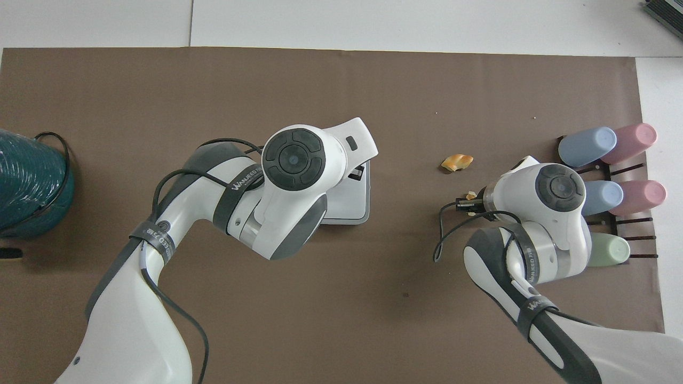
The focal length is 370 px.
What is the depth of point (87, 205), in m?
0.859
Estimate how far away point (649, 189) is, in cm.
75.9
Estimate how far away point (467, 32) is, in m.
0.943
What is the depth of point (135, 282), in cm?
37.4
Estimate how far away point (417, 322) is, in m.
0.846
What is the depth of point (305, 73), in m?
0.926
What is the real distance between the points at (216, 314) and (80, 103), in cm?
61.8
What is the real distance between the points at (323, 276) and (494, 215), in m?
0.406
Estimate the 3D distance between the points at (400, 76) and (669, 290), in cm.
81.2
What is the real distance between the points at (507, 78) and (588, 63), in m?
0.212
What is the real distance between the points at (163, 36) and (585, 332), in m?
1.058
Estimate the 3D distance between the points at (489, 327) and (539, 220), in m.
0.396
